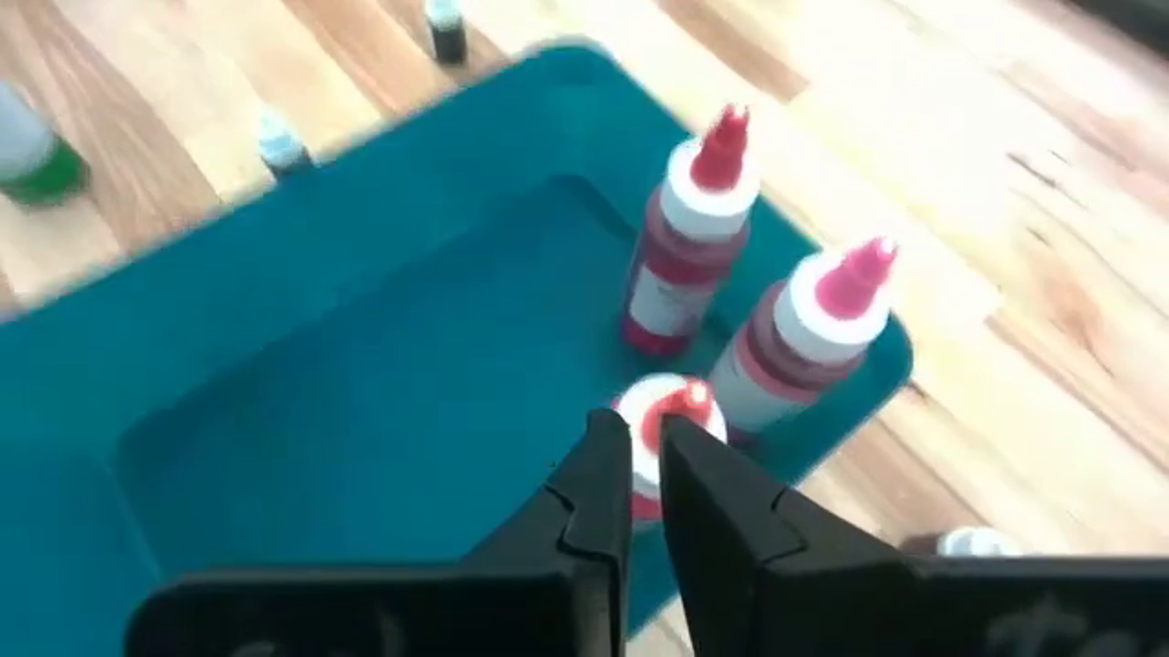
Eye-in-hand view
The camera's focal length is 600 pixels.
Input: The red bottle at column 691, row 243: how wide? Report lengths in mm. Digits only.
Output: 32
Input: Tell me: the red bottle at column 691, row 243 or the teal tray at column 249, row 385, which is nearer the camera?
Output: red bottle
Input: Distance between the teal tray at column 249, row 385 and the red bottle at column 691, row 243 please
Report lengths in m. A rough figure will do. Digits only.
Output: 0.19
